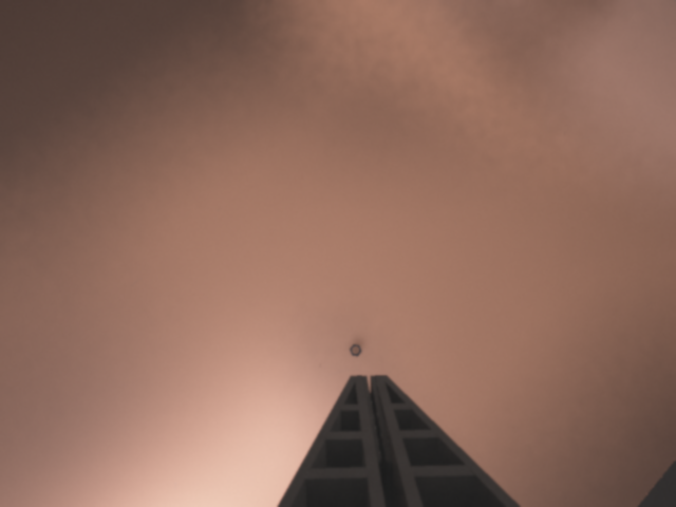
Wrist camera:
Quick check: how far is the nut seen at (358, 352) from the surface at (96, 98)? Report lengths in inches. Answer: Roughly 14.2 inches in a straight line.
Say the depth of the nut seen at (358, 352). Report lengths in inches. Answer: Roughly 12.4 inches.
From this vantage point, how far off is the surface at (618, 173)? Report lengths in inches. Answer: It's roughly 13.9 inches from the lens.
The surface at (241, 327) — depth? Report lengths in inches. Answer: About 12.5 inches from the camera.
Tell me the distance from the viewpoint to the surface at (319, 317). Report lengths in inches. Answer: Roughly 12.6 inches.
